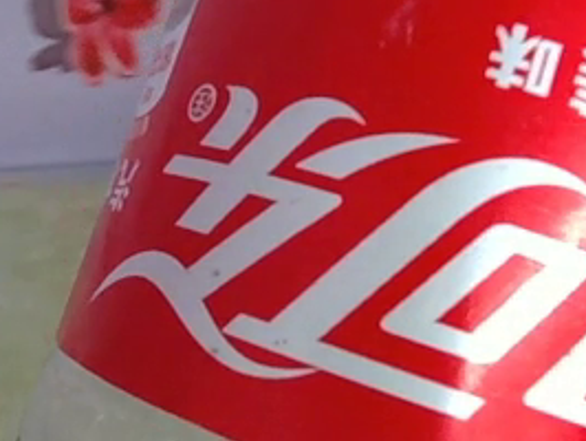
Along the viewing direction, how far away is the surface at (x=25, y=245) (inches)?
It's about 20.1 inches away.
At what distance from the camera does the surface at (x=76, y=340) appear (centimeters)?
The surface at (x=76, y=340) sits about 7.3 centimeters away.
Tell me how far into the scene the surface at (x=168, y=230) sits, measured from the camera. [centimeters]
Roughly 6.8 centimeters from the viewpoint.
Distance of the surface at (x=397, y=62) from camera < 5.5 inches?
Yes.
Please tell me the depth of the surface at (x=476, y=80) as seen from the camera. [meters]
The camera is 0.062 meters from the surface at (x=476, y=80).
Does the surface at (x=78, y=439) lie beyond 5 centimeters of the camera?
Yes.
